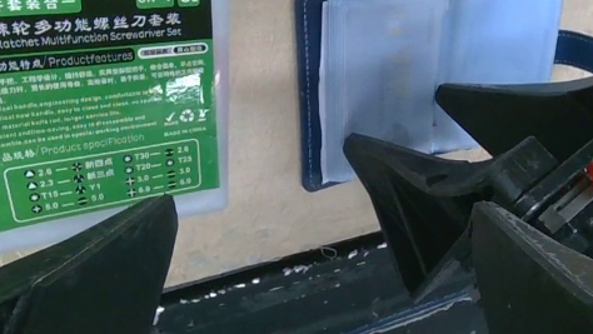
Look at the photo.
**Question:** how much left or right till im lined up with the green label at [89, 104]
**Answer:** I'd say 7.6 centimeters left.

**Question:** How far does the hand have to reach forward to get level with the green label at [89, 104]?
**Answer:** 3.8 centimeters along the approach axis.

